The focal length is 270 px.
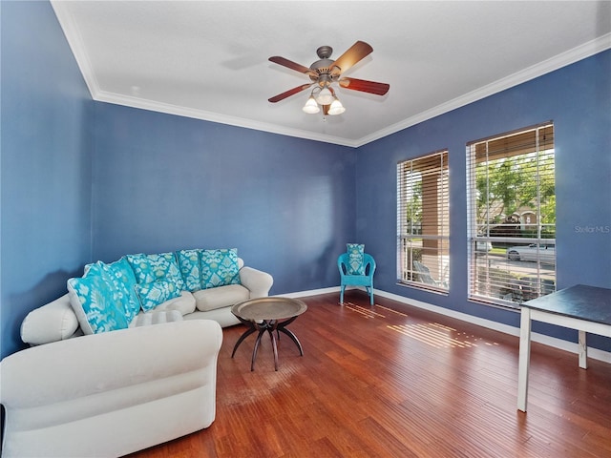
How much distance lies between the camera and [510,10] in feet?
6.61

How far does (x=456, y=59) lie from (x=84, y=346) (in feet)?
11.9

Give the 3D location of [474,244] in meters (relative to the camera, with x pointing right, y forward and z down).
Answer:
(2.15, 3.41, 0.20)

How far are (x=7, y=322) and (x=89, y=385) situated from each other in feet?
1.93

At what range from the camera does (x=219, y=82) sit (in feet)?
9.95

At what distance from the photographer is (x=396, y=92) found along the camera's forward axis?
10.7 feet

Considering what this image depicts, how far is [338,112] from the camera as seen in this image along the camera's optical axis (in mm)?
2467

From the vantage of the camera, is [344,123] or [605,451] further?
[344,123]

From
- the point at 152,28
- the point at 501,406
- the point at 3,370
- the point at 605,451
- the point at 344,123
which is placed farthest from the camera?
the point at 344,123

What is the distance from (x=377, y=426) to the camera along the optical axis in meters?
1.63

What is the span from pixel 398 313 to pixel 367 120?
2916mm

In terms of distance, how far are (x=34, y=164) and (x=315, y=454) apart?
7.77ft

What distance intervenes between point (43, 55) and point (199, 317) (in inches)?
97.9

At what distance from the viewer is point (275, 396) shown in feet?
6.36

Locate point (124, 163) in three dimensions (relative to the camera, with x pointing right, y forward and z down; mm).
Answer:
(-2301, 3402, -832)

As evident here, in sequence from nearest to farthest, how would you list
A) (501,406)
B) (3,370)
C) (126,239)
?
(3,370) < (501,406) < (126,239)

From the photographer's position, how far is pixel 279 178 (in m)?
4.43

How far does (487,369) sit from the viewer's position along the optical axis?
2.27 meters

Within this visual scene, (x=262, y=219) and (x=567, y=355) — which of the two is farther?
(x=262, y=219)

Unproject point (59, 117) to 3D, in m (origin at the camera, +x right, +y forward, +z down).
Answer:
(-1.90, 2.07, -0.86)

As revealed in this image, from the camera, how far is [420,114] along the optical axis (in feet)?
12.8

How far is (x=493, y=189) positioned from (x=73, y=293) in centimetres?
406

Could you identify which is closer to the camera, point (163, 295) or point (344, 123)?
point (163, 295)
